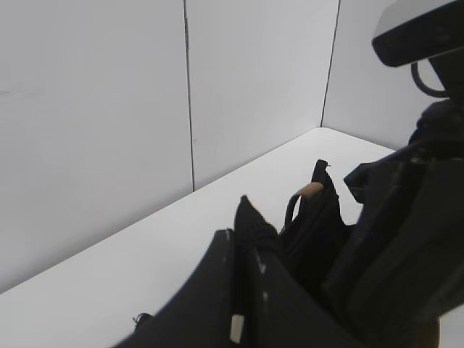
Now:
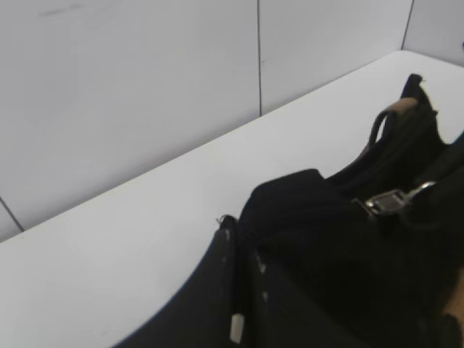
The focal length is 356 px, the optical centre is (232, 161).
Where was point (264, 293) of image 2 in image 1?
on the gripper
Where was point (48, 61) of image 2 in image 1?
out of view
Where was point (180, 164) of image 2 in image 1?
[111, 245]
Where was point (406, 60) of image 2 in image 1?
[324, 136]
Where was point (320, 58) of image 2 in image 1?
[248, 136]
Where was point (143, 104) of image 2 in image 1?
[71, 185]
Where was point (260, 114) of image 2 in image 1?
[193, 189]
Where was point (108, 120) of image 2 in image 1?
[31, 204]
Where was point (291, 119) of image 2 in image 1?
[224, 193]
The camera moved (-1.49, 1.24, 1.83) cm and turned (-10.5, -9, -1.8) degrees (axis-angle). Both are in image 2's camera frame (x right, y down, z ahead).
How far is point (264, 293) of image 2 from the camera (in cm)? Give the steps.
In image 1: it moves with the camera, so can't triangulate
Depth by eye ≈ 8.0 cm
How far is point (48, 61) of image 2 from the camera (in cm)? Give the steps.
In image 1: out of view, so can't triangulate
Depth by eye ≈ 36.9 cm
